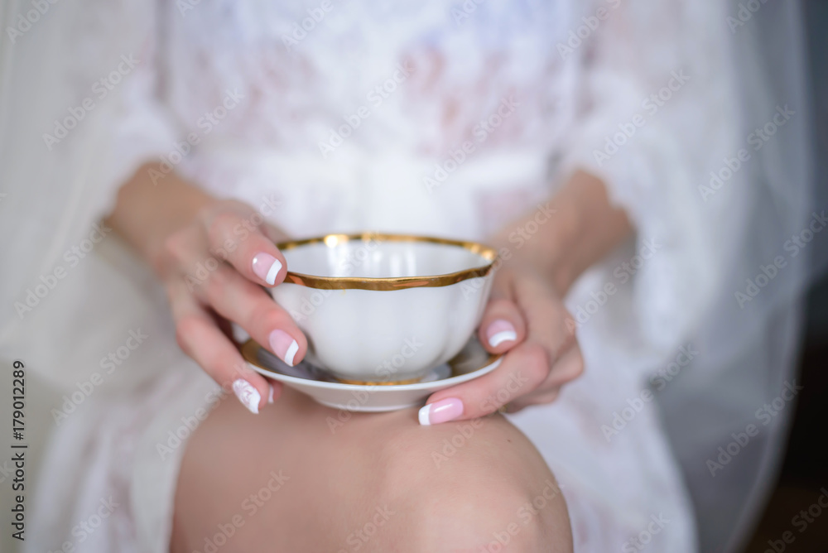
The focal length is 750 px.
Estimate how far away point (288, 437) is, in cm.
42.2
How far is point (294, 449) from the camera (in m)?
0.413
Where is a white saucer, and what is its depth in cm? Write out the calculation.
Position in the image: (370, 394)
Opposite edges: (253, 369), (499, 362)
Size in the image = √((499 − 253)² + (369 − 362)²) = 246 px
True size ≈ 12.8 cm
Depth = focal length × true size ÷ size in the image = 750 × 12.8 ÷ 246 = 39.0 cm
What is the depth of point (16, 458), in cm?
48.1
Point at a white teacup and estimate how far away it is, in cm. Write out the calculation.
Position in the image: (385, 302)
Opposite edges: (279, 304), (488, 297)
Size in the image = √((488 − 279)² + (304 − 297)²) = 209 px
True size ≈ 10.6 cm
Depth = focal length × true size ÷ size in the image = 750 × 10.6 ÷ 209 = 38.0 cm
